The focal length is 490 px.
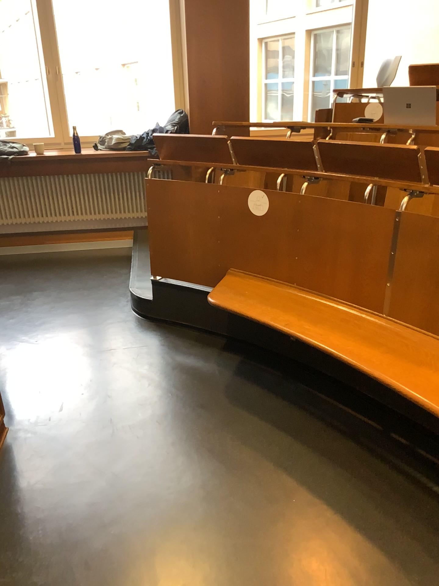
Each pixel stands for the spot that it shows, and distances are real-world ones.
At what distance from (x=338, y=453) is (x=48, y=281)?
2.95 metres

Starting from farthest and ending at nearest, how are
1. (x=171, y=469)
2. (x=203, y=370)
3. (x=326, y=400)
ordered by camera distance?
(x=203, y=370), (x=326, y=400), (x=171, y=469)

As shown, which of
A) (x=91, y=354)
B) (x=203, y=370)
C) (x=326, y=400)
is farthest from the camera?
(x=91, y=354)

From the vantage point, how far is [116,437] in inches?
89.4

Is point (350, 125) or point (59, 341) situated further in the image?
point (350, 125)

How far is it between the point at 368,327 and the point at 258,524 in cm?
96

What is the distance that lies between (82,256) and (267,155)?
107 inches

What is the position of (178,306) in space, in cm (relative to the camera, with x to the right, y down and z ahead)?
(-27, 14, 329)

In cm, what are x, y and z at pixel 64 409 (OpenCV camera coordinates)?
(-79, 63, 248)

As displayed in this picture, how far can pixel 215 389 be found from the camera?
2.62 m

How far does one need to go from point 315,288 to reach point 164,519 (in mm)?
1335

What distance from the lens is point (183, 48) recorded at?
178 inches

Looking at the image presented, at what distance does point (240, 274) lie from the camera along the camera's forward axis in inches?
111

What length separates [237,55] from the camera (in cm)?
461

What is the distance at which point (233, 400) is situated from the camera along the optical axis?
2.52 m

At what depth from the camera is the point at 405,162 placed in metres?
2.14

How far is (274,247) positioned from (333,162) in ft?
1.78

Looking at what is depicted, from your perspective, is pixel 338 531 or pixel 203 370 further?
pixel 203 370

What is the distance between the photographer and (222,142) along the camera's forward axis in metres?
2.87

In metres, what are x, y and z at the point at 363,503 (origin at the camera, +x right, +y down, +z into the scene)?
(0.56, 0.83, 1.87)

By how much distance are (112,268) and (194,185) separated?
1843 millimetres

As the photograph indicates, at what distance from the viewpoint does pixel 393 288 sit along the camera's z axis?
2.18 metres

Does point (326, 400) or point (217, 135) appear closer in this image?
point (326, 400)
